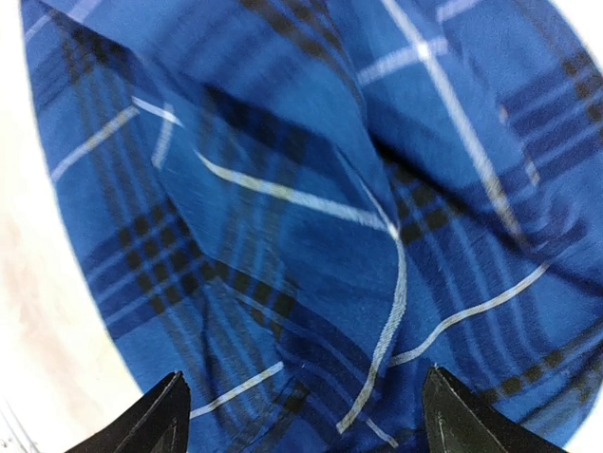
Compute the depth of the point at (276, 412) in camera coordinates. Report lengths in m. Tell me briefly.
I'd say 0.109 m.
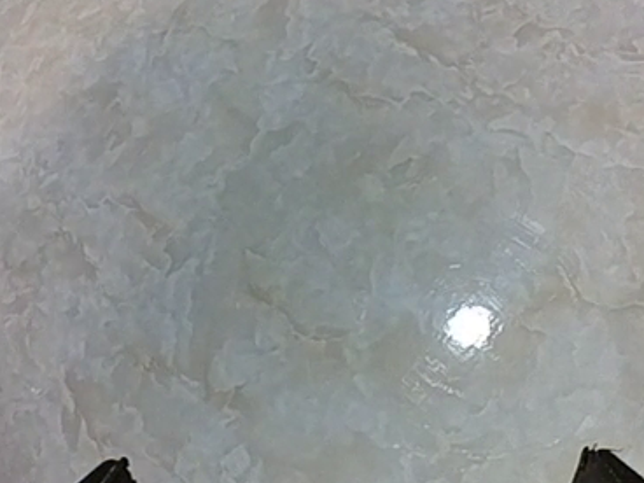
Compute the depth of the point at (242, 189) in camera coordinates. Report lengths in m. Tell me briefly.
I'd say 0.349 m.
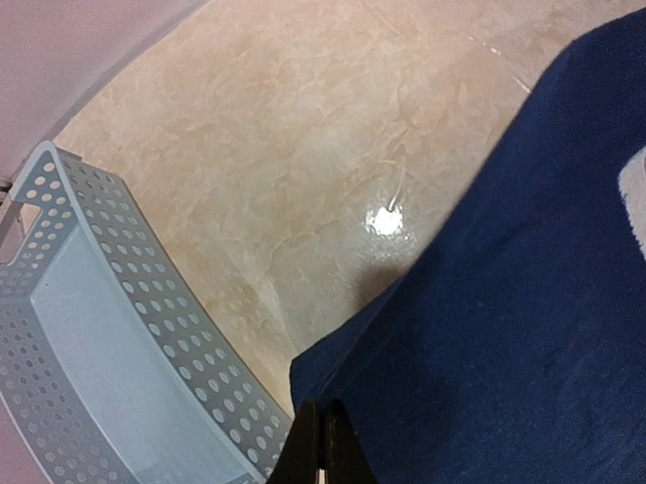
Compute the depth of the point at (42, 223) in camera coordinates. Report lengths in m. Tell me briefly.
I'd say 0.232 m.
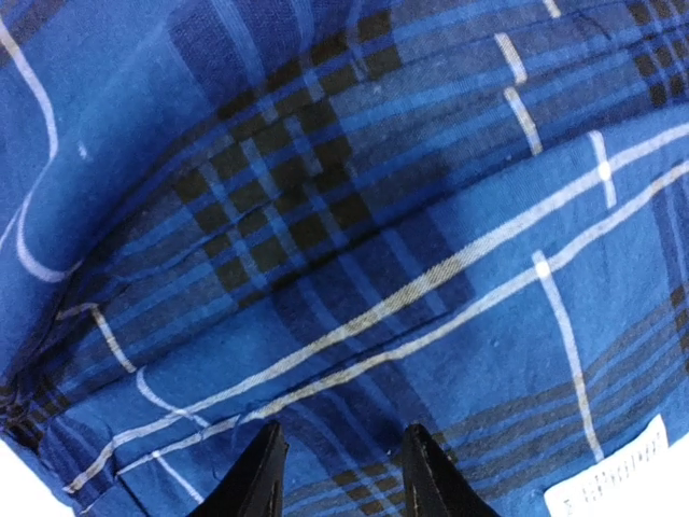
Compute the depth of the point at (132, 186) in camera coordinates. Report lengths in m. Tell me briefly.
I'd say 0.074 m.
